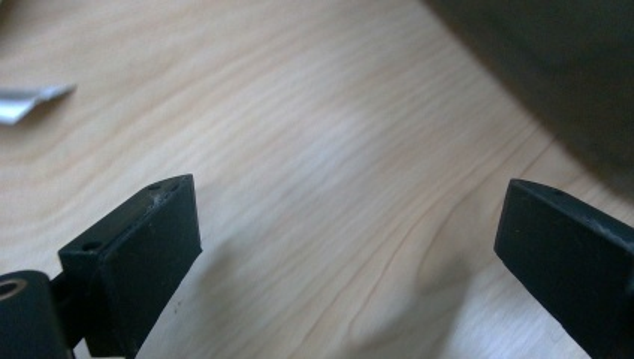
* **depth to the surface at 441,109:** 5.4in
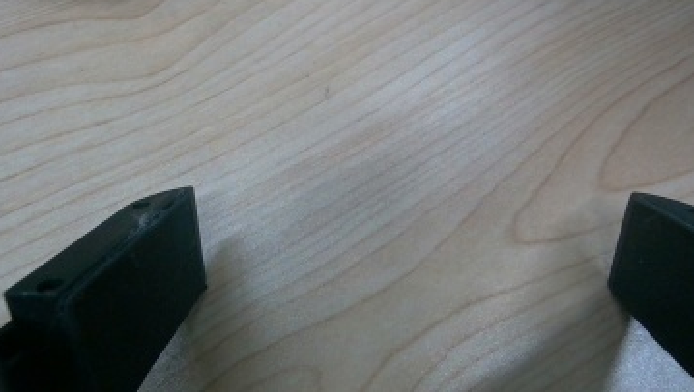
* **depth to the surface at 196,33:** 5.1in
